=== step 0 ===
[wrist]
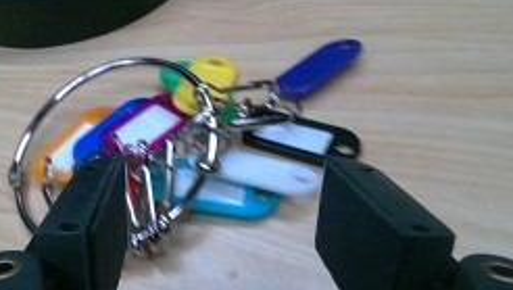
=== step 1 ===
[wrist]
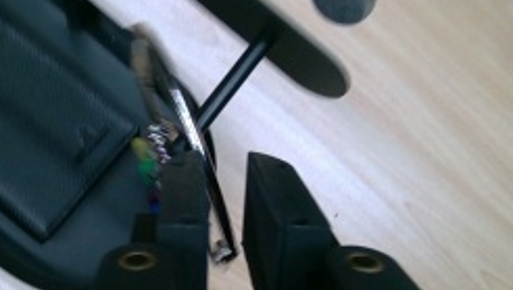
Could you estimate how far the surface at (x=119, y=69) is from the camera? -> 29.4 cm.
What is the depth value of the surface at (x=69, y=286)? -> Its depth is about 27.0 cm.
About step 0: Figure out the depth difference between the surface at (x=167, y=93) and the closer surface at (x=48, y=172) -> 3.8 cm behind.
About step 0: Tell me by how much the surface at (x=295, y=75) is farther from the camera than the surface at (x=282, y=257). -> It's 5.3 cm deeper.
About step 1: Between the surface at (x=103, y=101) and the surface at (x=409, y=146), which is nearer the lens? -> The surface at (x=103, y=101) is nearer.
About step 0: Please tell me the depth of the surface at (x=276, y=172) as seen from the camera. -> I'd say 16.2 cm.
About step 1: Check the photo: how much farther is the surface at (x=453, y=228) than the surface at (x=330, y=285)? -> Looks like 27.5 cm.
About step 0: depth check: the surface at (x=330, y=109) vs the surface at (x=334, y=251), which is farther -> The surface at (x=330, y=109) sits farther back.
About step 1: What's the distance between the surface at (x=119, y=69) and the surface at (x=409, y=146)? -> They're about 21.1 cm apart.
